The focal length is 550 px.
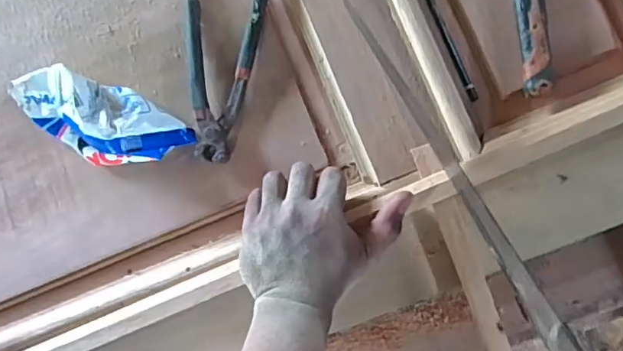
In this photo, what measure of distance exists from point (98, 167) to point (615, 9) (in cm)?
51.8

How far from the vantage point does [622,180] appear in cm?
47.8

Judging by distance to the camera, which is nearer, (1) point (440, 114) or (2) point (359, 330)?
(1) point (440, 114)

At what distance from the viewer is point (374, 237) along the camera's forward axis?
1.503 ft

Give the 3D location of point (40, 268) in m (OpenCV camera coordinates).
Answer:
(-0.271, 0.093, 0.545)

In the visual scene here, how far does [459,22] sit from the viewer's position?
0.528 metres

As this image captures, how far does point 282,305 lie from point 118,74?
29.7 cm

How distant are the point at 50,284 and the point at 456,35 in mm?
468

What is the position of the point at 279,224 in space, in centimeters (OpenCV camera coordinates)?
(-2.6, 4.0, 44.8)

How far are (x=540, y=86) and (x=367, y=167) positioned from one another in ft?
0.546

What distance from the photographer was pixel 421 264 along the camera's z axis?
49.6 cm

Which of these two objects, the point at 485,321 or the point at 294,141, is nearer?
the point at 485,321

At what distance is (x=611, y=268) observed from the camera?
1.790ft

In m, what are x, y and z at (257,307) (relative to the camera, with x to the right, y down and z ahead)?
(-0.046, 0.113, 0.463)

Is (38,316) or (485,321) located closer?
(485,321)

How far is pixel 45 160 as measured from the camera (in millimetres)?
574

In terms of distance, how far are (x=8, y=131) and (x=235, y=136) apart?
25.2cm

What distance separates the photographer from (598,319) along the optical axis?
21.73 inches

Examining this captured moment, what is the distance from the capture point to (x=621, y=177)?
478 millimetres

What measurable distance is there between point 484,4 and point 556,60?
0.084 m

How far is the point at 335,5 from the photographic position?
53.0 cm
